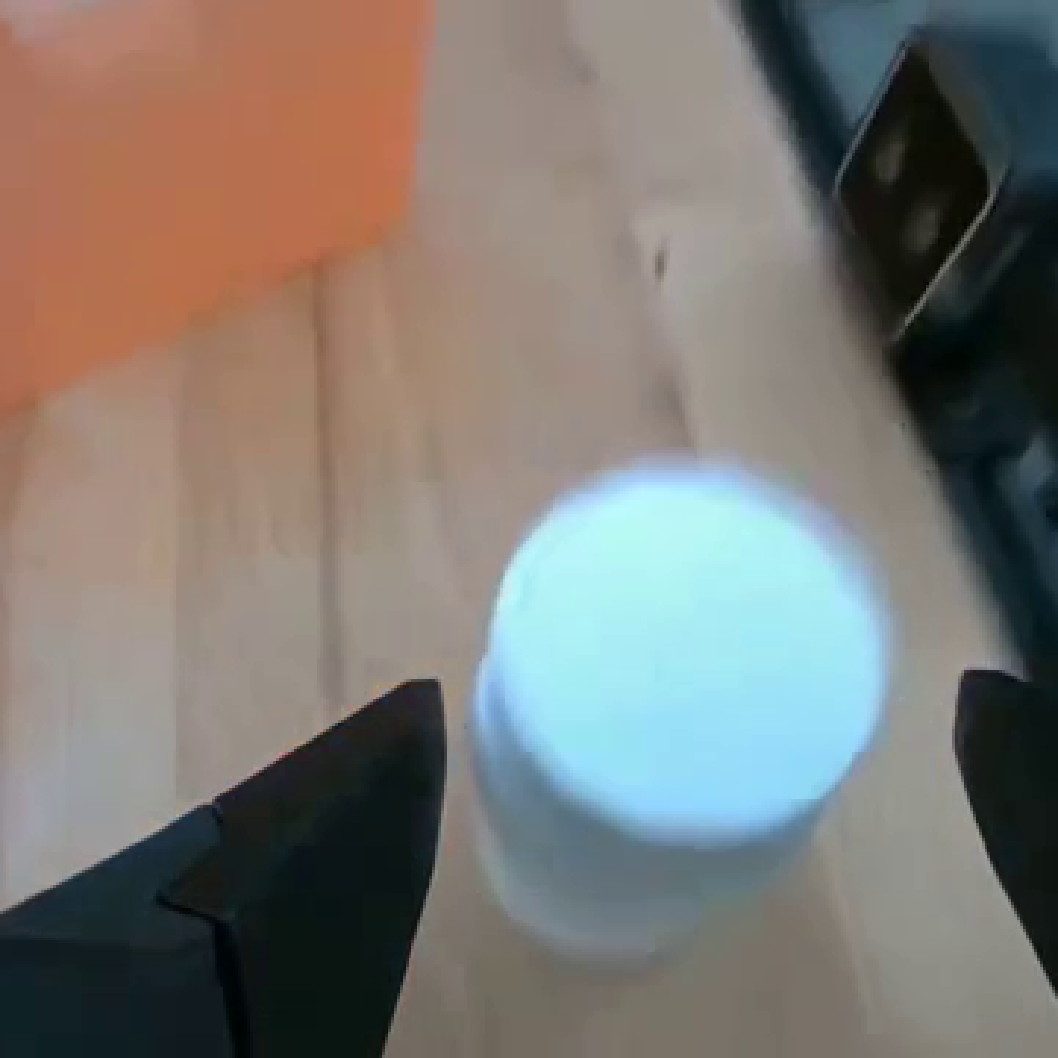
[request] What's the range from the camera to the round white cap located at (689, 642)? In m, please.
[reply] 0.084 m.
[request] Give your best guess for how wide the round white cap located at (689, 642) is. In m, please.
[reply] 0.035 m.
